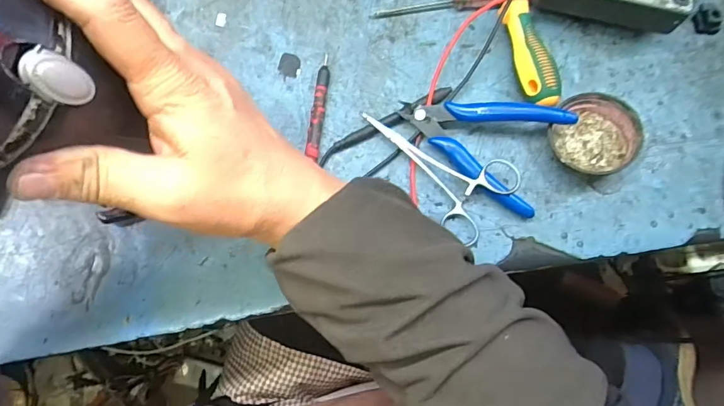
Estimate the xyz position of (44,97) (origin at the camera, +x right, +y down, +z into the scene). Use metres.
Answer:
(-0.125, -0.042, 0.183)

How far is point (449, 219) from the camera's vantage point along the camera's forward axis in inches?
13.44

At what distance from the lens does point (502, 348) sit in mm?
262

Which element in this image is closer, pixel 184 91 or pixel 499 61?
pixel 184 91

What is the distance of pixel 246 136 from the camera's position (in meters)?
0.227

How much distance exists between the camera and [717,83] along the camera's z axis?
36.6 cm

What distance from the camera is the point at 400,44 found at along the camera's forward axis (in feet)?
1.237

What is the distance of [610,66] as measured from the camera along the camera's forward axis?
1.209ft

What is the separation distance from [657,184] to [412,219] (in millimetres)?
208

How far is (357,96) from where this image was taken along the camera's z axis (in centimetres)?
36.9

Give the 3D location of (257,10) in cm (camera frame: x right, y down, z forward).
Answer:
(-8.7, -16.1, 38.8)

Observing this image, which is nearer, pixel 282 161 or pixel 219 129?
pixel 219 129

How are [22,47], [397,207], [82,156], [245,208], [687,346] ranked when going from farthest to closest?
[687,346]
[397,207]
[245,208]
[82,156]
[22,47]

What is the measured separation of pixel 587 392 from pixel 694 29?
302mm

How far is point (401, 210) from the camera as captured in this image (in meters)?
0.271

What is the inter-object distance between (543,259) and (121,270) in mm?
311

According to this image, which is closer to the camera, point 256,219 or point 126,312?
point 256,219

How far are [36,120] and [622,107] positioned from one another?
1.185 feet

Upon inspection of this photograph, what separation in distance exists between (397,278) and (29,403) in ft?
3.484

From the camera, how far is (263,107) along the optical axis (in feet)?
1.209

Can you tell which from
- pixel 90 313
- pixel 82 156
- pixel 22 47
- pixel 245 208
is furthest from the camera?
pixel 90 313

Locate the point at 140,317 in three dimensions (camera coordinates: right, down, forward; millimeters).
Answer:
(-160, 82, 334)

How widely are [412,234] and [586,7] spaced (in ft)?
0.760
